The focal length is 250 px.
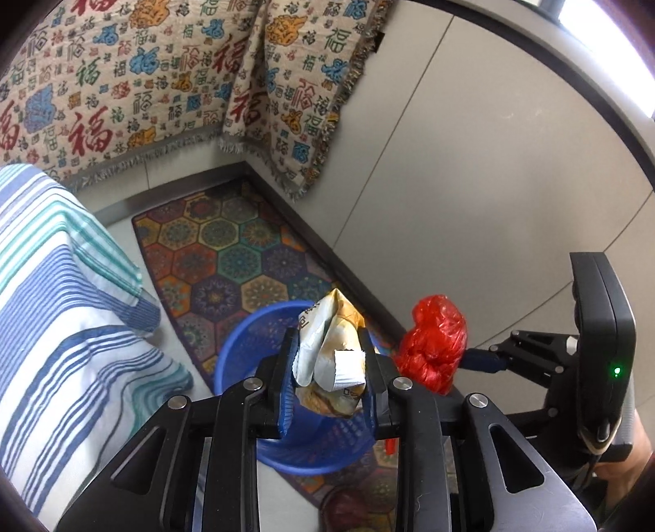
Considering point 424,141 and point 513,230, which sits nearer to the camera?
point 513,230

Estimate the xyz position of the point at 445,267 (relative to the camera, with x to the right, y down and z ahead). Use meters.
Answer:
(0.228, -0.008, 0.448)

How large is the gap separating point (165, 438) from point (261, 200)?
86.8cm

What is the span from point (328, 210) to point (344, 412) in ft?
1.840

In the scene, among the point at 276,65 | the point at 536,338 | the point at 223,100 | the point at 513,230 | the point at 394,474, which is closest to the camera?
the point at 536,338

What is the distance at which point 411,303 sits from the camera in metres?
0.550

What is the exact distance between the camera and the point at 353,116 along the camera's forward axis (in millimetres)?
442

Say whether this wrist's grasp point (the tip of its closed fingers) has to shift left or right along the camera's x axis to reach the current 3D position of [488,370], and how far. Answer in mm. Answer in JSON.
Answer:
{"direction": "right", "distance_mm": 129}

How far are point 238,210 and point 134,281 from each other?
550mm

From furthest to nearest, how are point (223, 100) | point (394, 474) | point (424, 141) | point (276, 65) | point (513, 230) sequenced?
point (223, 100), point (394, 474), point (276, 65), point (424, 141), point (513, 230)

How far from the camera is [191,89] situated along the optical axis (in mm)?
435

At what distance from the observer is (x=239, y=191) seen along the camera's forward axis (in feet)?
2.747

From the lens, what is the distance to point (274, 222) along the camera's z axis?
80.4cm

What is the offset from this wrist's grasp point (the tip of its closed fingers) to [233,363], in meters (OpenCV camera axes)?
(-0.130, 0.095, 0.195)

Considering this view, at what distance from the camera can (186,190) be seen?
0.728 m

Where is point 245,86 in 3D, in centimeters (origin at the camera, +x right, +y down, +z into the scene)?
(-19.7, -45.1, 47.4)

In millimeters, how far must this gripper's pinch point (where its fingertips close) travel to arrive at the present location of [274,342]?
355

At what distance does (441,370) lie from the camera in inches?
6.42

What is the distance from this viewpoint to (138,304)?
0.958 ft

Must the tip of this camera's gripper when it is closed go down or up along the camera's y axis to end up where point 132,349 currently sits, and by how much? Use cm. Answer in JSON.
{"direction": "down", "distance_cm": 2.9}

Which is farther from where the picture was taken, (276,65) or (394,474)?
(394,474)

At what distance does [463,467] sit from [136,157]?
29.68 inches

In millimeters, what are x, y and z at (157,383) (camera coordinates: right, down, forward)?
(-181, 121, 210)

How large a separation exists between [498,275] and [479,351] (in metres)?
0.272

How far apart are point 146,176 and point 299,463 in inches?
29.90

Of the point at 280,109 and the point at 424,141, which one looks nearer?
the point at 424,141

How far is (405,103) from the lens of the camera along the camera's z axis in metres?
0.357
